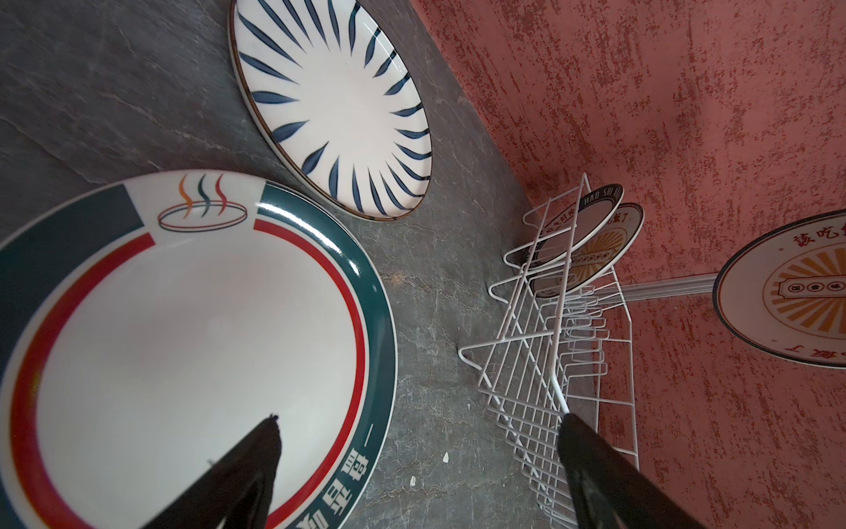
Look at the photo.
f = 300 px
Question: distance from fingertips to the green-rimmed plate @ [195, 309]?
A. 12.6 centimeters B. 19.2 centimeters C. 8.3 centimeters
Answer: A

